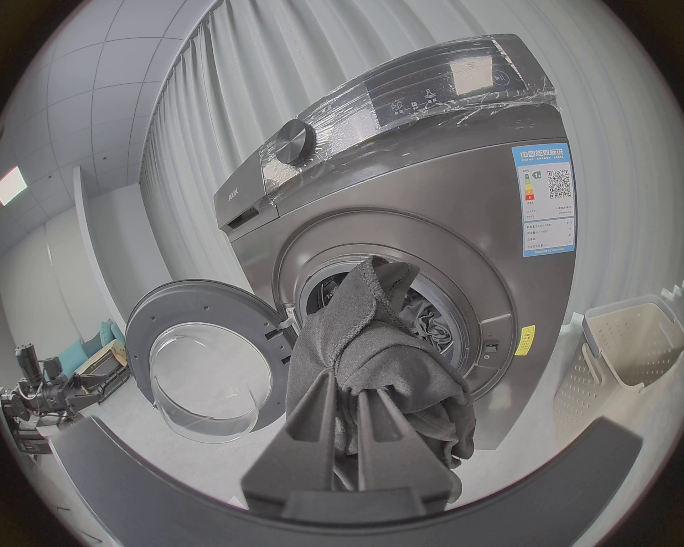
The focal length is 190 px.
Prompt: Depth of the spot at (x=466, y=317) from the viewer in millimetres? Number only.
Response: 219

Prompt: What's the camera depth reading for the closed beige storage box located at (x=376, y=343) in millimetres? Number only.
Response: no closed beige storage box in view

